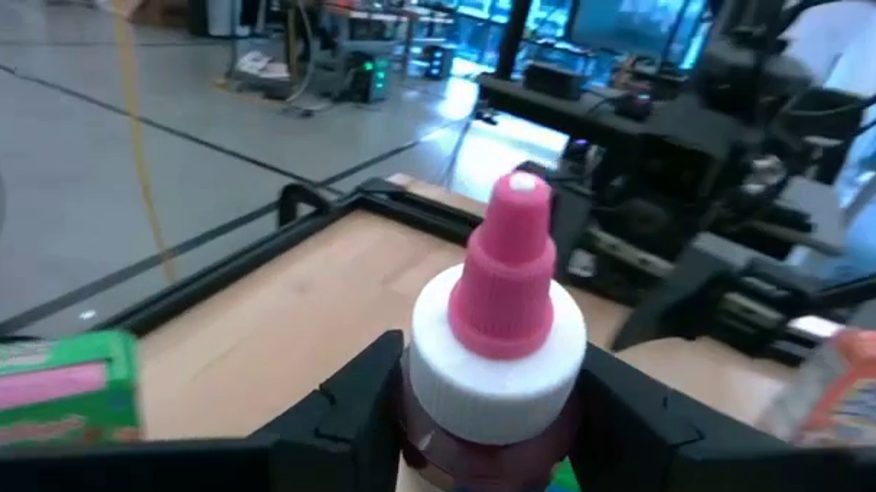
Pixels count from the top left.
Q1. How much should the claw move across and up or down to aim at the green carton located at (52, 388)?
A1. 158 mm to the left / 51 mm down

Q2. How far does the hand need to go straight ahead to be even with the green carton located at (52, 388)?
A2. ~55 mm

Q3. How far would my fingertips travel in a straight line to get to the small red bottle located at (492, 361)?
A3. ~37 mm

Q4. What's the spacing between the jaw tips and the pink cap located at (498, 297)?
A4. ~43 mm

